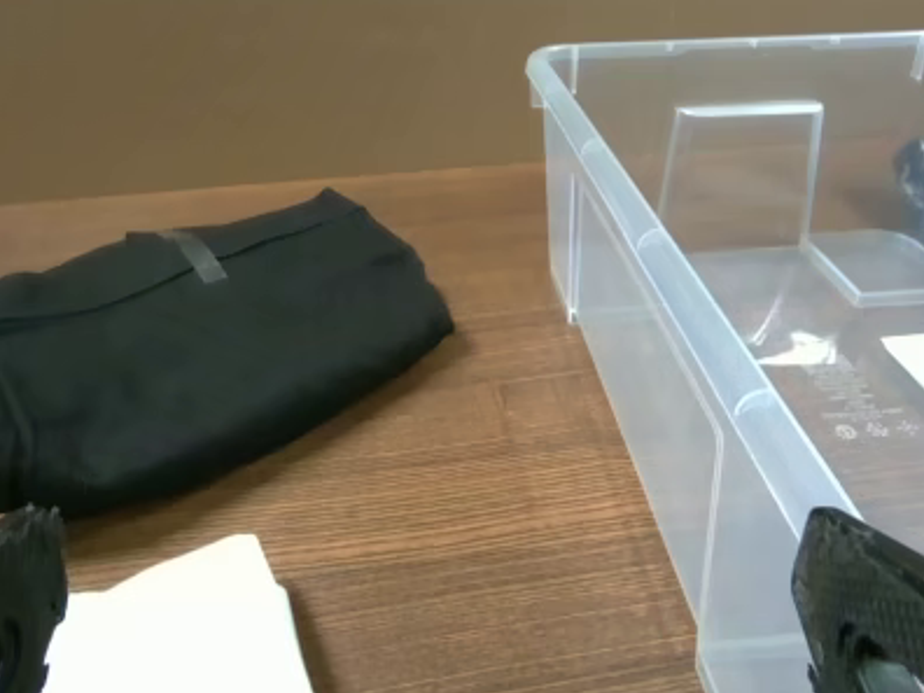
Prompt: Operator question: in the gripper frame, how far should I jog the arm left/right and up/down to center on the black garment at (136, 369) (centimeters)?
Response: 13.6 centimeters to the left, 11.7 centimeters down.

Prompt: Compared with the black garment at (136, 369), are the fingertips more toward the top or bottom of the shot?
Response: Bottom.

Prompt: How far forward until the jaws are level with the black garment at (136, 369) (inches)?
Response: 8.6 inches.

